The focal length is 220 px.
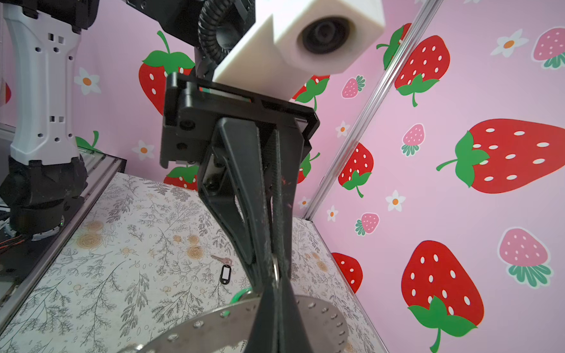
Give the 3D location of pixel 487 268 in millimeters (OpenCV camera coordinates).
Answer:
(430, 180, 466)

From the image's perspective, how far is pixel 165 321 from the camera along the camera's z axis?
0.373 meters

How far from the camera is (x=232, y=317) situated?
97 mm

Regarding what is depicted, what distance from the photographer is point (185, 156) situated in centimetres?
13.8

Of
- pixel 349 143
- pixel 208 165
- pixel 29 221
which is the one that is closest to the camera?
pixel 208 165

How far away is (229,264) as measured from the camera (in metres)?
0.540

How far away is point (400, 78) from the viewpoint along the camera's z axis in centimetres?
76.7

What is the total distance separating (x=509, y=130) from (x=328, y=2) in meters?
0.653

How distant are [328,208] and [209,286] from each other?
57.1 cm

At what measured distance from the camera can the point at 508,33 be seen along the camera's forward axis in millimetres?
528

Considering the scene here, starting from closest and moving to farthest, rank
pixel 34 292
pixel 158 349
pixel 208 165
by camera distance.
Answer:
pixel 158 349, pixel 208 165, pixel 34 292

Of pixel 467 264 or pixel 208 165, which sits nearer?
pixel 208 165

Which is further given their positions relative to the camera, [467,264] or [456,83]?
[456,83]

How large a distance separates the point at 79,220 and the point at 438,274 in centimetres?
81.4

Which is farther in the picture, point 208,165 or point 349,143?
point 349,143

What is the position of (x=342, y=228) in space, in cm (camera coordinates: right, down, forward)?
(22.3, 18.3, 82.2)

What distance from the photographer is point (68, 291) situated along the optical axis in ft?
1.116

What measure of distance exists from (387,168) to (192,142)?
720mm

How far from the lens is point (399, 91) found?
75.8cm

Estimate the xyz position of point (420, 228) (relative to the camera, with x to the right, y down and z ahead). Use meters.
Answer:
(0.373, 0.131, 0.597)

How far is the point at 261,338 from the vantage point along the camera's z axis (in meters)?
0.065

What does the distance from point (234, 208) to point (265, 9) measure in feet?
0.336

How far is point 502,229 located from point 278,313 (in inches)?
23.79
